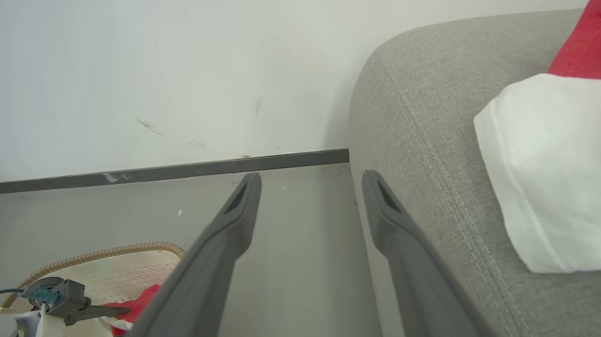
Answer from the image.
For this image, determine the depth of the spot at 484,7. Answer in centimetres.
It's 37 cm away.

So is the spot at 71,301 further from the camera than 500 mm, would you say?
No

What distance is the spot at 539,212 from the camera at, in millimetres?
116 mm, roughly.

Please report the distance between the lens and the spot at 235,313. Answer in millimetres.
About 429 mm from the camera.

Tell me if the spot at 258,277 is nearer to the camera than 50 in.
Yes

